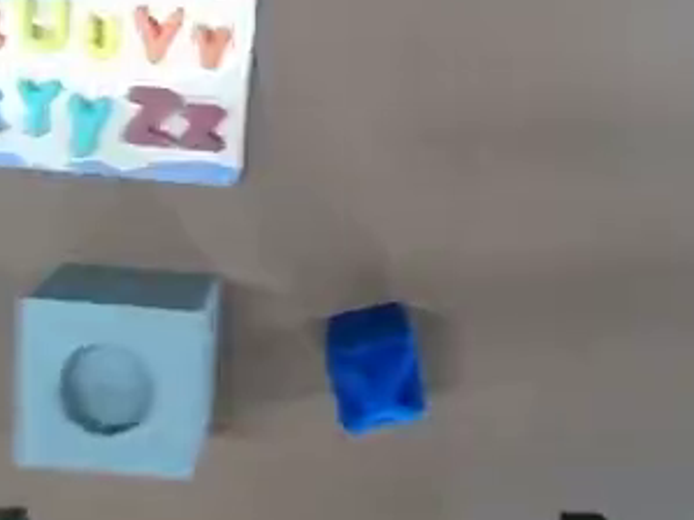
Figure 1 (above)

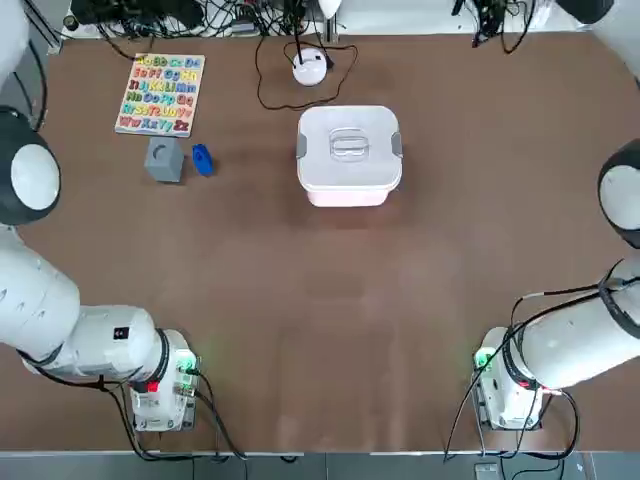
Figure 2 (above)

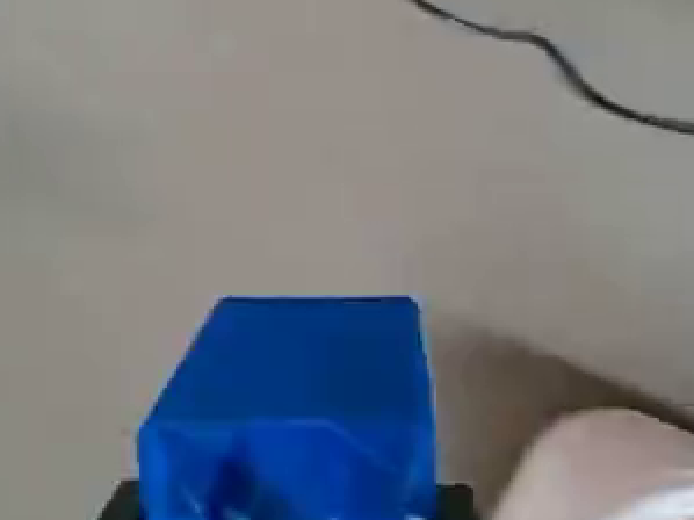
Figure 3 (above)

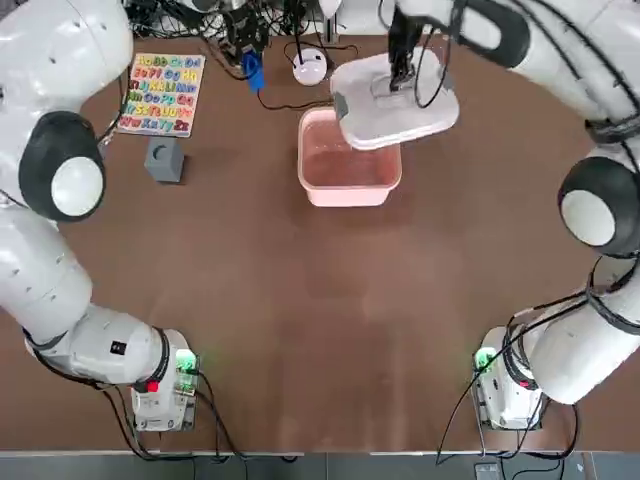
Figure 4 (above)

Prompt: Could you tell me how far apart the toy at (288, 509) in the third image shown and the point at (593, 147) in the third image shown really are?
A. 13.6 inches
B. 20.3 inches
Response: A.

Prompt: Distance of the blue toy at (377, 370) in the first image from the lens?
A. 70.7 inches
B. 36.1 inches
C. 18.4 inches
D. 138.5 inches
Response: C.

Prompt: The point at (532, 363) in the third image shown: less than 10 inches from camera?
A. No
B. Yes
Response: A.

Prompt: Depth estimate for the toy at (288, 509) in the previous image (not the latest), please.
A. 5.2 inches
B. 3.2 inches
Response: A.

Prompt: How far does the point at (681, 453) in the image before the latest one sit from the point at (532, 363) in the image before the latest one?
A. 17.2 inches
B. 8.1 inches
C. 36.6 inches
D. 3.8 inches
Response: D.

